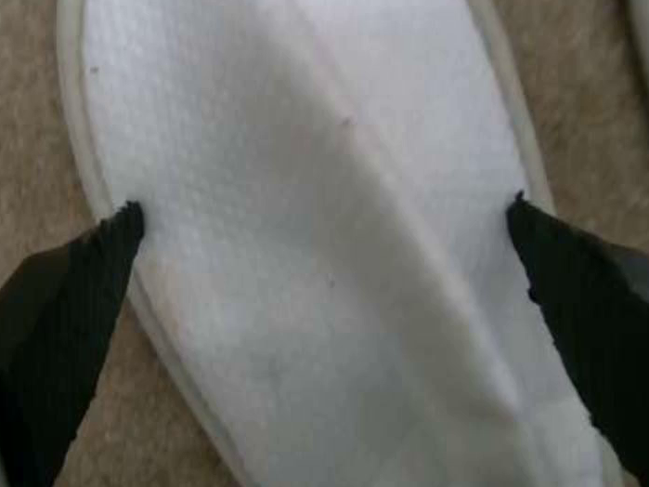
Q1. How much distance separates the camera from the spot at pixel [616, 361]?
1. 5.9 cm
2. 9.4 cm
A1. 2

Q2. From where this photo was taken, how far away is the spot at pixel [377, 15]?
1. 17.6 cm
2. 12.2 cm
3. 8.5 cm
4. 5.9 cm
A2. 2

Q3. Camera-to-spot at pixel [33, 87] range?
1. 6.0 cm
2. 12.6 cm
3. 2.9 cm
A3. 2

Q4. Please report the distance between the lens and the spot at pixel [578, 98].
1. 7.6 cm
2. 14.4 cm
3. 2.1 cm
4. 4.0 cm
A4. 2

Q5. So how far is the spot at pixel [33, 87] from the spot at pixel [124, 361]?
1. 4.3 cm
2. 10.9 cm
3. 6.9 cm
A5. 3

